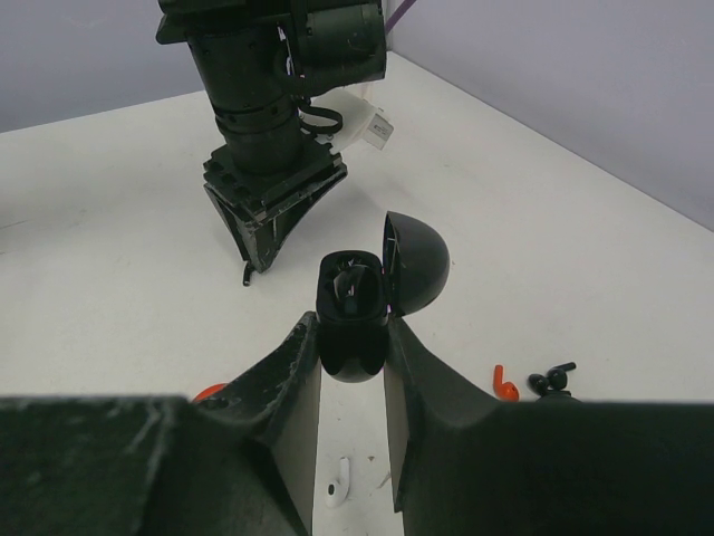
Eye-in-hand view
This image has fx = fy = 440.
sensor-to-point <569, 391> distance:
33.6 centimetres
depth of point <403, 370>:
9.6 centimetres
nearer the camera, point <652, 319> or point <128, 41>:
Point <652, 319>
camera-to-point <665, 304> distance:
40.5 centimetres
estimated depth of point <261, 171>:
32.1 centimetres
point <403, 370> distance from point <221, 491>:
5.5 centimetres
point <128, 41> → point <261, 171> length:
49.1 centimetres
